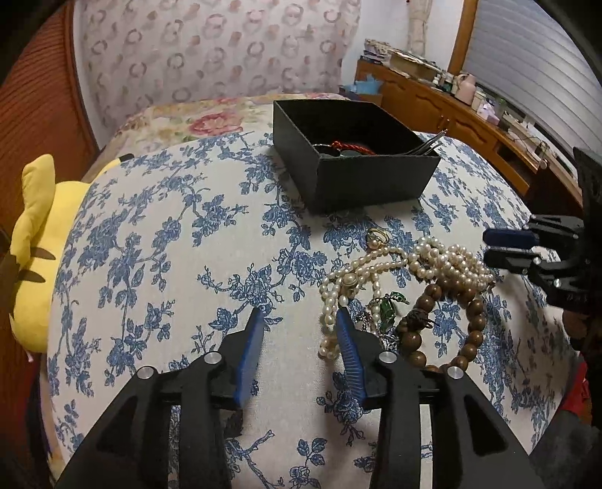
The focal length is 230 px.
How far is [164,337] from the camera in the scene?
12.2cm

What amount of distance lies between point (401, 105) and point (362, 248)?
1.794m

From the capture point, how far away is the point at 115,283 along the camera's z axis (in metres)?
0.136

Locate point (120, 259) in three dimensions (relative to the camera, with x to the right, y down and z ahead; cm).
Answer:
(-14.8, 0.3, 14.8)

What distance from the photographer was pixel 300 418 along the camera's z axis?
0.346 ft

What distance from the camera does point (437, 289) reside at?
5.73 inches

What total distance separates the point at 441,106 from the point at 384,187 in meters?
1.511

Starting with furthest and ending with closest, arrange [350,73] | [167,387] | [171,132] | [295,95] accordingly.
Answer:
[350,73] > [295,95] > [171,132] > [167,387]

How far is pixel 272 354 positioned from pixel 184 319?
60mm

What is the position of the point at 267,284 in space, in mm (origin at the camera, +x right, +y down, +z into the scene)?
(-22, 18, 151)

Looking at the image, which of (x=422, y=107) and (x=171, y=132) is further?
(x=422, y=107)

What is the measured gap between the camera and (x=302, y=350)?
12.9 centimetres

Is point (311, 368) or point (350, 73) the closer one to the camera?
point (311, 368)

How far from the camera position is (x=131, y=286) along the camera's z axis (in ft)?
0.452

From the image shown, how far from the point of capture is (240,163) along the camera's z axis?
22.4 cm

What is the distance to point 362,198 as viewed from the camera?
0.623ft

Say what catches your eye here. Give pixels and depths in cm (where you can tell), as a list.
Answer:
- open black box (350,158): 14.7 cm
- yellow plush toy (36,241)
- small green-stone pendant (389,305): 13.9 cm
- gold ring (378,237)
- bed (158,241): 16.2 cm

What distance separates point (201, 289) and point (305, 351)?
7.8cm
